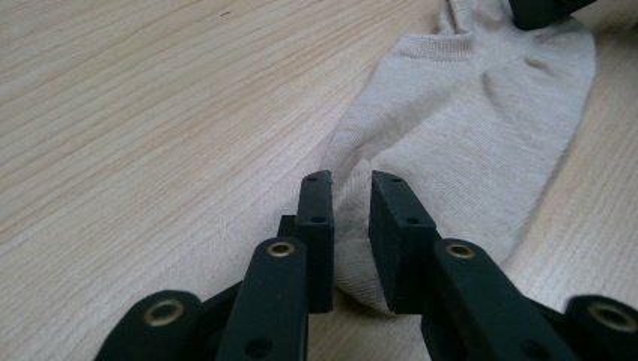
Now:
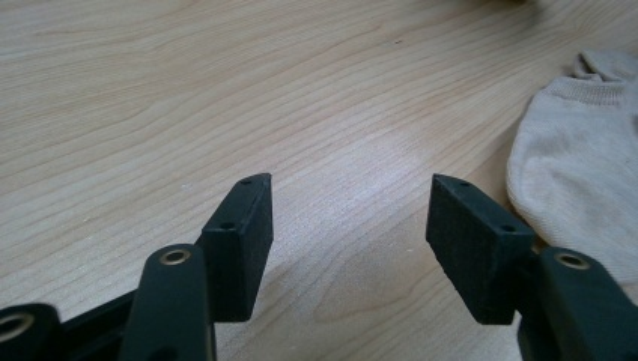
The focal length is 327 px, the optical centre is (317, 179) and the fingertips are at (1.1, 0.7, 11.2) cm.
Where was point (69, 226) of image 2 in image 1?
out of view
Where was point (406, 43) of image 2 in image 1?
[235, 14]
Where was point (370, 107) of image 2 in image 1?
[168, 109]
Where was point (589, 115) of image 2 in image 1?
[439, 74]
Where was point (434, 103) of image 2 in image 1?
[251, 91]
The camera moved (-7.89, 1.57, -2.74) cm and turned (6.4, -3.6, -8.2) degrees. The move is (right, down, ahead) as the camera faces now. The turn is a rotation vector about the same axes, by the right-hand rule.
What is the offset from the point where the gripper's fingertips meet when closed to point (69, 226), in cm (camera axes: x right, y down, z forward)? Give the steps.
In image 1: out of view, so can't triangulate
Depth ≈ 12.2 cm
Right of the camera ≈ -9.4 cm
Down from the camera ≈ 1.8 cm
Offset = (right, down, depth) − fingertips = (-9.4, 1.8, 12.2) − (1.1, 0.7, 11.2) = (-10.5, 1.1, 1.0) cm
Between the fingers? no
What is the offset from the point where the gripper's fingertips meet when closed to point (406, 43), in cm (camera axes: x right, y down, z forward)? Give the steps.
In image 1: (235, 14)
Lens distortion: small
Corrected for the turn = (235, 14) rotated by (-6.4, 3.6, 8.2) degrees = (280, 51)
Shift in x = 280 − 406 = -126 px
Pixels from centre = 280 − 317 = -37 px
Depth = (focal length × move right − pixels from centre × move ahead) ÷ shift = (327 × (-7.89) − (-37) × (-2.74)) ÷ (-126) = (-2580.03 − 101.38) ÷ (-126) = -2681.41 ÷ (-126) = 21.3 cm
Right of the camera = (x − centre x) × depth ÷ focal length = (406 − 317) × 21.3 ÷ 327 = 5.8 cm
Down from the camera = (y − centre y) × depth ÷ focal length = (43 − 179) × 21.3 ÷ 327 = -8.9 cm
Offset = (right, down, depth) − fingertips = (5.8, -8.9, 21.3) − (1.1, 0.7, 11.2) = (4.7, -9.6, 10.1) cm
Between the fingers? no
